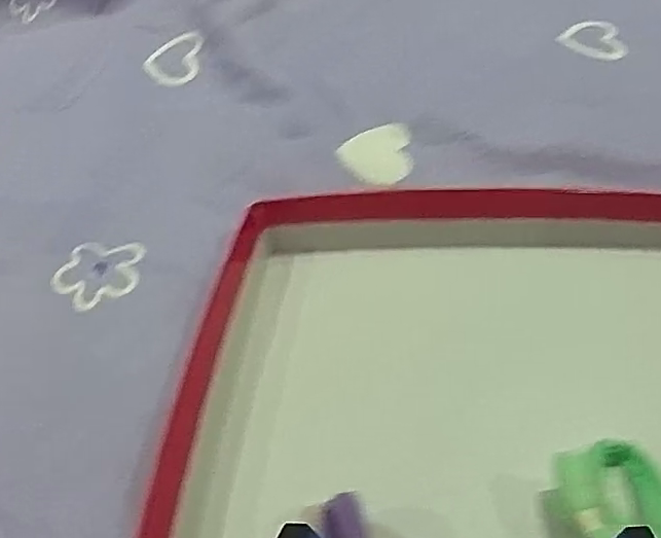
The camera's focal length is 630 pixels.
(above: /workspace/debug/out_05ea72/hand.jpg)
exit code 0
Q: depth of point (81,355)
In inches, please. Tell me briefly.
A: Looks like 9.6 inches.
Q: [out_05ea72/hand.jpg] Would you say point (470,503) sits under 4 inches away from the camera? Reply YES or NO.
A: NO
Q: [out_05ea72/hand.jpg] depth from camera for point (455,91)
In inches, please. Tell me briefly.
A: Roughly 12.7 inches.
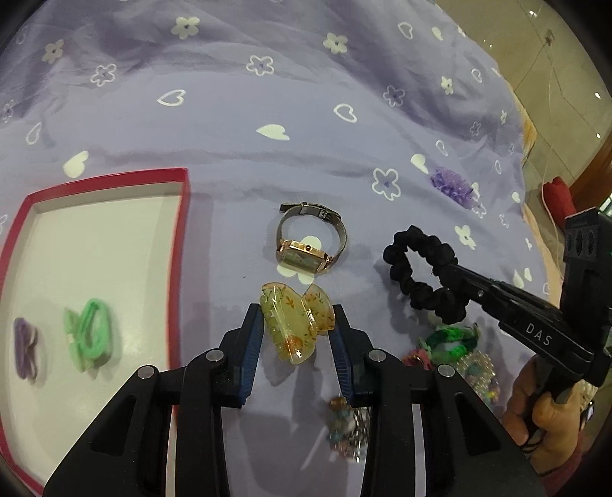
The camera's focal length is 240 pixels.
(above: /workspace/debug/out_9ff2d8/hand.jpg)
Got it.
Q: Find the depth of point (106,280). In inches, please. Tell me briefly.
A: I'd estimate 5.3 inches.
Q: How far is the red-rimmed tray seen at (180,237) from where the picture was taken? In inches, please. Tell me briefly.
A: About 6.1 inches.
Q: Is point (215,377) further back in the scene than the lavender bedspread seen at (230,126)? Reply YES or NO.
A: NO
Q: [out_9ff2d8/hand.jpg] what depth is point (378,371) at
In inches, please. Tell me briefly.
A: The depth is 2.7 inches.
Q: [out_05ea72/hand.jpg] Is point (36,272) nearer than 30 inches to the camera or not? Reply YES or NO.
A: YES
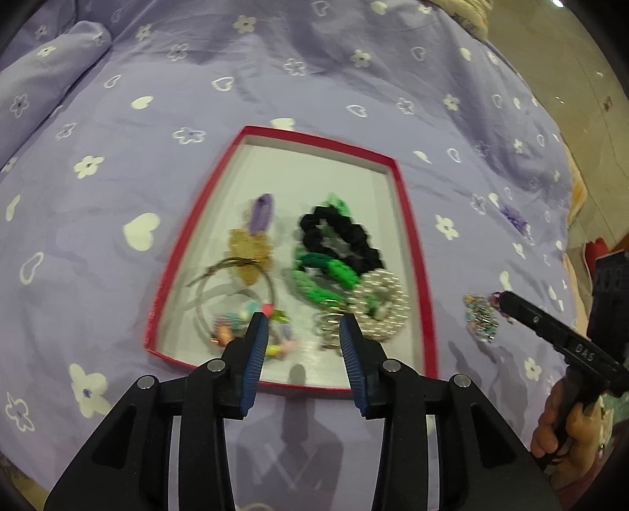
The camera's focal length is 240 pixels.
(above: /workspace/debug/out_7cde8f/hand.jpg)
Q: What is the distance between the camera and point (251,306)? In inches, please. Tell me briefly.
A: Its depth is about 7.2 inches.
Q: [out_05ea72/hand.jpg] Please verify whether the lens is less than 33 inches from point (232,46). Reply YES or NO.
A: YES
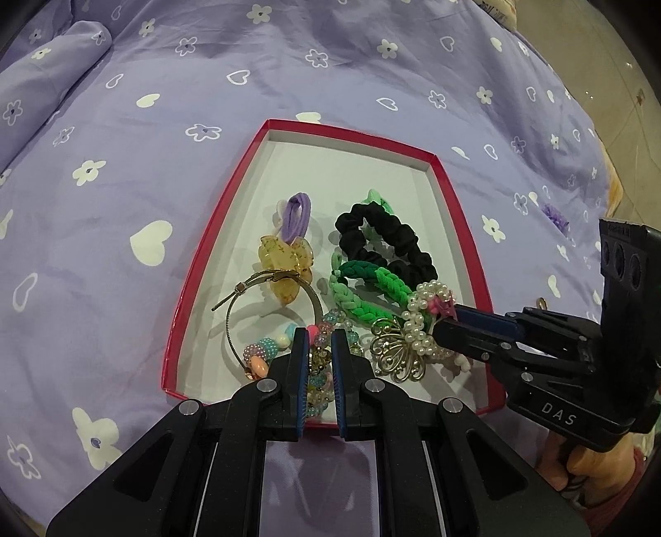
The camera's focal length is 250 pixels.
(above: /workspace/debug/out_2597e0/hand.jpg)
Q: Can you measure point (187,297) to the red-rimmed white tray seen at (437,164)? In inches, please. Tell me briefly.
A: 11.6 inches or so.
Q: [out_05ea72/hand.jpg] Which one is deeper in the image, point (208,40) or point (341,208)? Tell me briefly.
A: Point (208,40) is the more distant one.
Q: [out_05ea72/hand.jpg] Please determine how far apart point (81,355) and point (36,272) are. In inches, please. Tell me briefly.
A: 2.4 inches
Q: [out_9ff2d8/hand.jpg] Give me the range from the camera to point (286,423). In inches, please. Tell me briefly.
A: Looks like 4.8 inches.
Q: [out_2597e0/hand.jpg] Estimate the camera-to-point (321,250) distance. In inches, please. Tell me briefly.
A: Estimated at 7.8 inches.
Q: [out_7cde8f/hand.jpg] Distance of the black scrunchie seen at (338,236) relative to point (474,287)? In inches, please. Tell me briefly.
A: Approximately 8.0 inches.
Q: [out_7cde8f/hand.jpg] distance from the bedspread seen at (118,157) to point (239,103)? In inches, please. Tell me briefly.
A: 8.0 inches or so.
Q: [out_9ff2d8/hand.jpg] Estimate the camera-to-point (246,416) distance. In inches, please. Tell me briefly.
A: Roughly 4.6 inches from the viewpoint.
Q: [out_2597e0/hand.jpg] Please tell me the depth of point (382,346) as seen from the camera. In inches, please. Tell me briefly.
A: Roughly 6.1 inches from the viewpoint.
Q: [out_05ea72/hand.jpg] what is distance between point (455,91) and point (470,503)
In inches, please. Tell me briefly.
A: 8.5 inches
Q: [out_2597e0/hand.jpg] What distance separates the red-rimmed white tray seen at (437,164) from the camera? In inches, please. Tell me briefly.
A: About 10.5 inches.
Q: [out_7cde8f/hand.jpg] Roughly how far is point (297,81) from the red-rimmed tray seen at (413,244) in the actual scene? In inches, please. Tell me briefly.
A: Just about 13.9 inches.
